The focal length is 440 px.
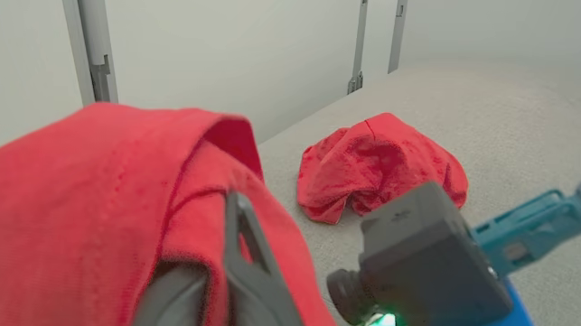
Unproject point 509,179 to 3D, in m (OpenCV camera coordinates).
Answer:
(0.294, 0.022, 0.643)

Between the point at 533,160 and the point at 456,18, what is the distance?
32.19 inches

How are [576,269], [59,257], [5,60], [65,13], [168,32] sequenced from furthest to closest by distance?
[168,32] > [65,13] > [5,60] > [576,269] > [59,257]

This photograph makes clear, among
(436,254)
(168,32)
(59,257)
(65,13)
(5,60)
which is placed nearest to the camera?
(59,257)

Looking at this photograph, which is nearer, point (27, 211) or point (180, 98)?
point (27, 211)

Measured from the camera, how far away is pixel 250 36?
3.492 feet

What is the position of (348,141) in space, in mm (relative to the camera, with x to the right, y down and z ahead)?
(64, -25, 518)

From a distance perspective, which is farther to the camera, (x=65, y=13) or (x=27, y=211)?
(x=65, y=13)

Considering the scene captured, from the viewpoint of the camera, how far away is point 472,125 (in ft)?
2.639

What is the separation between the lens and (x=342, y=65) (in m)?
1.551

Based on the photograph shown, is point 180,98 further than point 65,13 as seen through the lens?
Yes

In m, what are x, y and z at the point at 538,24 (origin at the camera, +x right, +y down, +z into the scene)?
(0.657, -0.371, 1.279)

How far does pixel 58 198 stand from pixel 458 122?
80.9 cm

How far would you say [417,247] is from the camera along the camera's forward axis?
113 mm

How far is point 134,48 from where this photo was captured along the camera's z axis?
77.5cm

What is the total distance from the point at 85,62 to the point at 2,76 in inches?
5.72

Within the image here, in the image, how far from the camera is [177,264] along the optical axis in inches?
3.12

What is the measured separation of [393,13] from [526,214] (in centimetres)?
148.6

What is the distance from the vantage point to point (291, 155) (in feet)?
2.311

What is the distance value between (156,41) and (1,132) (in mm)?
336

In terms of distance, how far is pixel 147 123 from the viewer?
3.98 inches

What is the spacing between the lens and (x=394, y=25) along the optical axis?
151.3 cm

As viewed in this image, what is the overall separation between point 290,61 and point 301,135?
1.727 ft
